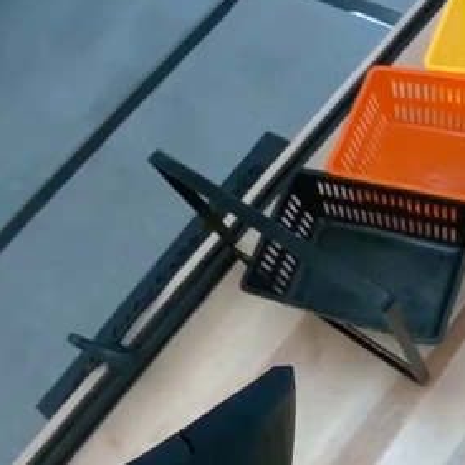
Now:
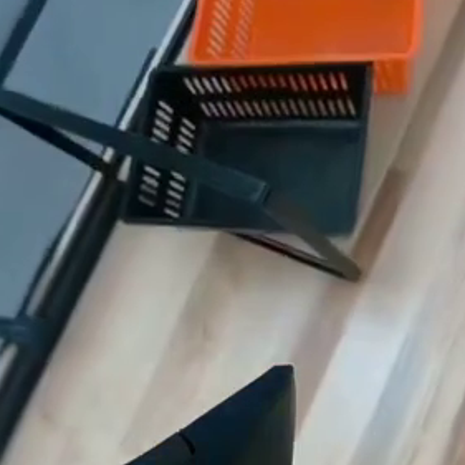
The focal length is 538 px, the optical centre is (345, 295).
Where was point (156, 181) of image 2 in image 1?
[273, 259]
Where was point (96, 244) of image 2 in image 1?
[199, 296]
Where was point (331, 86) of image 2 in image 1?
[442, 216]
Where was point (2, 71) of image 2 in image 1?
[121, 117]
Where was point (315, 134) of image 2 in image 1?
[415, 249]
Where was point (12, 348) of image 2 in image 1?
[102, 369]
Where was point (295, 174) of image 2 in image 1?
[391, 279]
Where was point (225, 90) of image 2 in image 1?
[349, 198]
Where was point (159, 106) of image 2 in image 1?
[291, 199]
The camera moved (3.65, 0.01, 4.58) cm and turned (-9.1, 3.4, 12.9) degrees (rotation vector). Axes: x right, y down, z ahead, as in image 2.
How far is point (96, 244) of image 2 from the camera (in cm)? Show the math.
In image 1: (199, 296)
Lens distortion: small
Without the rotation = (199, 296) rotated by (9.1, -3.4, -12.9) degrees = (157, 247)
Disparity in x = 157 − 96 = 61 px
Pixels from centre = 157 − 345 = -188 px
Depth = (focal length × move right − pixels from centre × move ahead) ÷ disparity = (538 × 3.65 − (-188) × 4.58) ÷ 61 = (1963.7 − (-861.04)) ÷ 61 = 2824.74 ÷ 61 = 46.3 cm
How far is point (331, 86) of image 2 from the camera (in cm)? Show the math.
In image 1: (442, 216)
Lens distortion: small
Without the rotation = (442, 216) rotated by (9.1, -3.4, -12.9) degrees = (382, 111)
Disparity in x = 382 − 331 = 51 px
Pixels from centre = 382 − 345 = 37 px
Depth = (focal length × move right − pixels from centre × move ahead) ÷ disparity = (538 × 3.65 − 37 × 4.58) ÷ 51 = (1963.7 − 169.46) ÷ 51 = 1794.24 ÷ 51 = 35.2 cm
